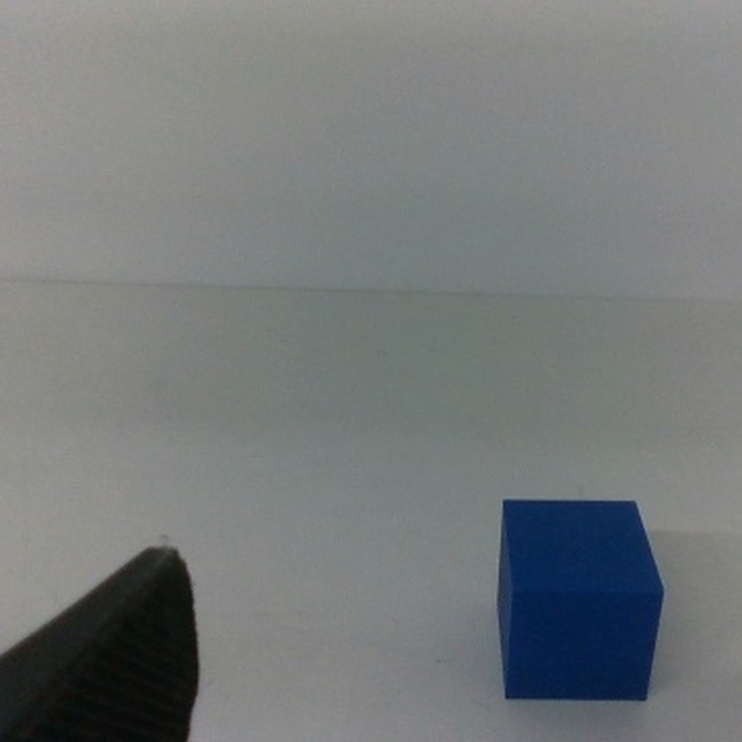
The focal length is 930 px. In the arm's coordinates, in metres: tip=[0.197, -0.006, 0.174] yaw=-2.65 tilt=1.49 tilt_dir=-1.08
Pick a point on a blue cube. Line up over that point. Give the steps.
Blue cube: at (578, 596)
Spot straight below the gripper: below the picture
Offset right in the picture ≈ 0.044 m
Offset up in the picture ≈ 0.151 m
Picture right, in the arm's axes = (cos(yaw), sin(yaw)) = (cos(-2.65), sin(-2.65)) = (-0.882, -0.472)
Picture up, in the arm's axes = (-sin(yaw), cos(yaw)) = (0.472, -0.882)
Move = offset right · picture right + offset up · picture up = 0.044 · (-0.882, -0.472) + 0.151 · (0.472, -0.882) = (0.032, -0.154) m
Target = tip + move = (0.197, -0.006) + (0.032, -0.154) = (0.229, -0.160) m
Length of the move = √(0.032² + (-0.154)²) = 0.157 m
Lined up before moving (within 0.02 m)? 0.157 ≥ 0.02, so no
